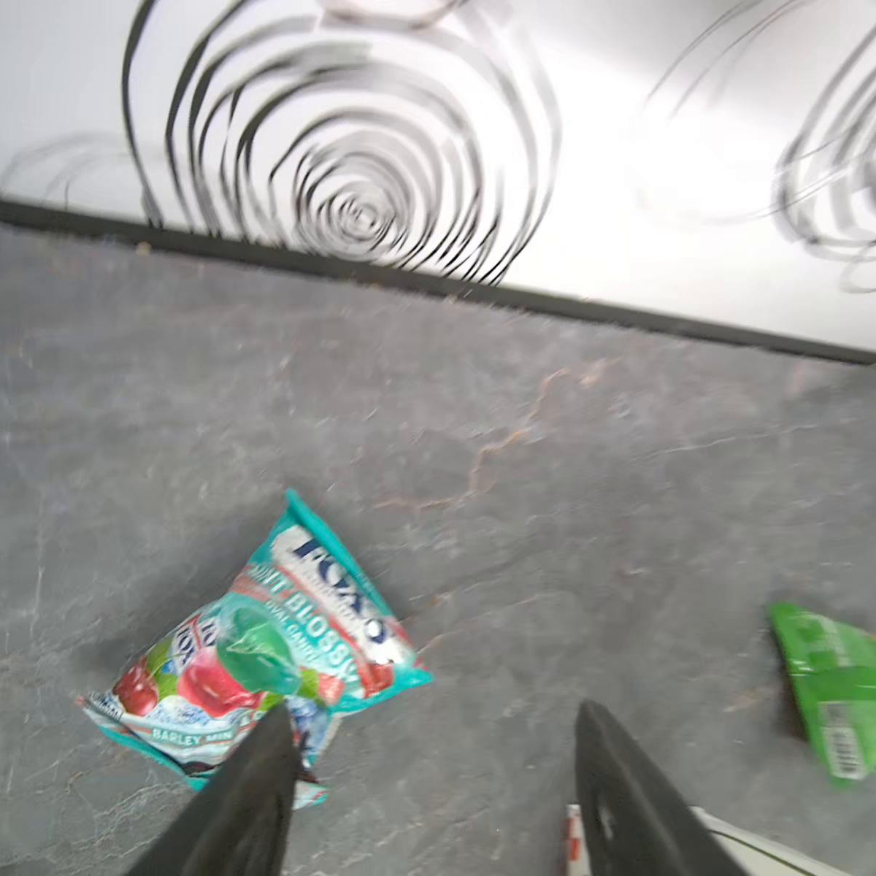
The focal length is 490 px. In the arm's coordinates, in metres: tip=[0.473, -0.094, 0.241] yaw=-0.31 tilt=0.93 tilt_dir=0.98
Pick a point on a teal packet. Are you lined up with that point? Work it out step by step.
Teal packet: pixel (299, 640)
Going straight down, the gripper lands at: (319, 690)
Gap right in the image ~ -0.012 m
Gap up in the image ~ 0.022 m
Image right, in the arm's axes = (cos(yaw), sin(yaw)) = (cos(-0.31), sin(-0.31)) = (0.952, -0.305)
Image up, in the arm's axes = (-sin(yaw), cos(yaw)) = (0.305, 0.952)
Move = gap right * image right + gap up * image up = -0.012 * (0.952, -0.305) + 0.022 * (0.305, 0.952) = (-0.005, 0.025) m
Goal = tip + move = (0.473, -0.094) + (-0.005, 0.025) = (0.468, -0.069) m
Length of the move = sqrt((-0.005)**2 + 0.025**2) = 0.025 m
Lined up (within 0.02 m)? 0.025 >= 0.02, so no
